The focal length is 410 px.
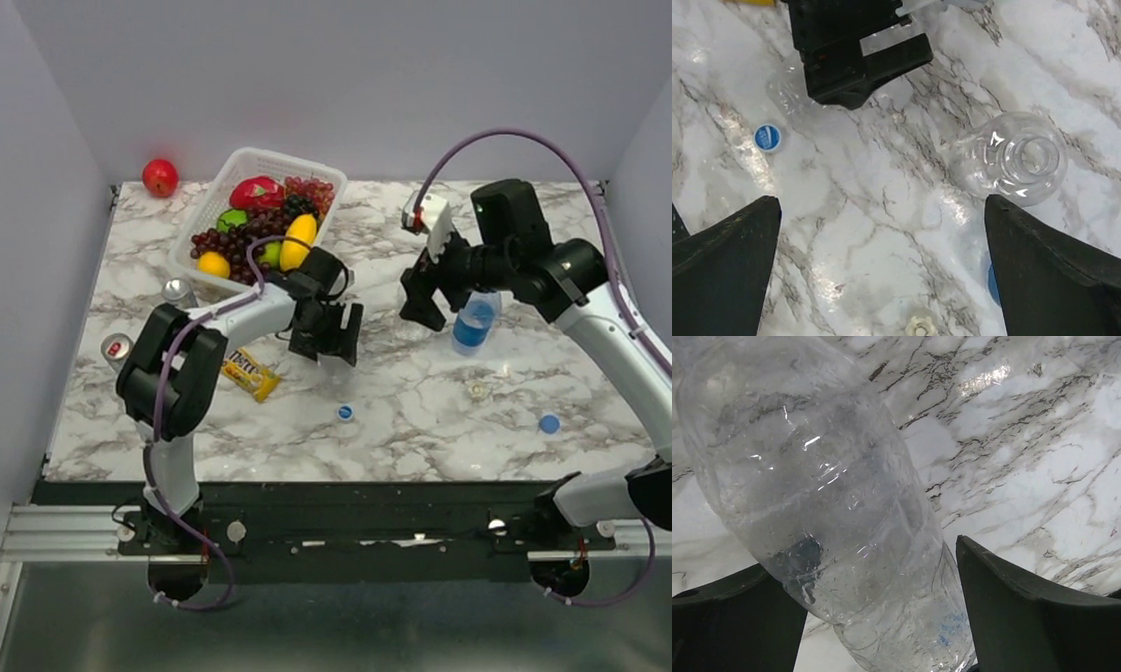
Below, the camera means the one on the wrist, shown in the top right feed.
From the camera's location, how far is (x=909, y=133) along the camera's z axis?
421mm

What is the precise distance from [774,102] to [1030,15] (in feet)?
0.940

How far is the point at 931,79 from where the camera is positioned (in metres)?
0.422

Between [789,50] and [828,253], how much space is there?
8.48 inches

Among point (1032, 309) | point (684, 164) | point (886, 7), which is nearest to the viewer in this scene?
point (1032, 309)

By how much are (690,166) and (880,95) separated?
209 mm

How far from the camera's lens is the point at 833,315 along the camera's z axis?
0.419 metres

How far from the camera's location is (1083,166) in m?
0.424

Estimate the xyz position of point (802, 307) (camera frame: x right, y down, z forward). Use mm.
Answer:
(-95, 142, 419)

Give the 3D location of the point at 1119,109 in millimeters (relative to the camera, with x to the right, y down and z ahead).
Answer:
(236, -63, 425)

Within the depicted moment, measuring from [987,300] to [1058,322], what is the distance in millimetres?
359

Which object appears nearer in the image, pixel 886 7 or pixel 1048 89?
pixel 886 7

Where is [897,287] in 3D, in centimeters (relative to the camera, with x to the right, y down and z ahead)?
(0.1, 12.1, 42.0)

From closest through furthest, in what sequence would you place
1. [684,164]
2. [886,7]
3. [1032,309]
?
[1032,309]
[886,7]
[684,164]

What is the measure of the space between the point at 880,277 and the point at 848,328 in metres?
0.061

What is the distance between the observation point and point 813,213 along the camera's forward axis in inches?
16.52

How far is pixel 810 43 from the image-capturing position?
0.998 ft

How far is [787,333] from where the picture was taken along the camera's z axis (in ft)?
1.373

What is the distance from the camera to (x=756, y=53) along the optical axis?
16.52 inches

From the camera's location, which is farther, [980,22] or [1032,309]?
[980,22]

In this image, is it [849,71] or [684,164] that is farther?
[684,164]

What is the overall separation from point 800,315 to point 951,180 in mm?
206

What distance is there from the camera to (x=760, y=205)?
133 millimetres
